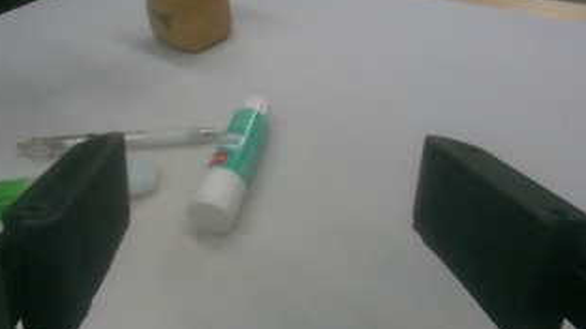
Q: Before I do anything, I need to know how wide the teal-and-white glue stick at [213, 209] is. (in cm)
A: 2.4cm
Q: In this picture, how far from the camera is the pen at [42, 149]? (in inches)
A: 11.2in
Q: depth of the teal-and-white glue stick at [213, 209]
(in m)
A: 0.208m
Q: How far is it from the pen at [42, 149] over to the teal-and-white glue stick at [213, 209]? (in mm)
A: 148mm
